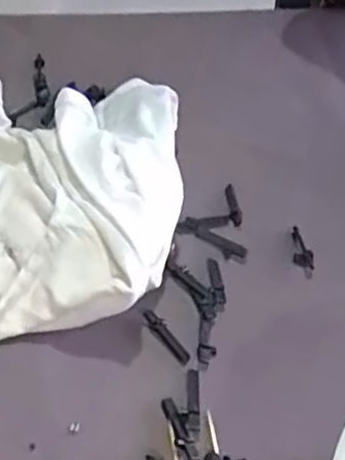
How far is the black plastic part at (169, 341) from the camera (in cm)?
36.8
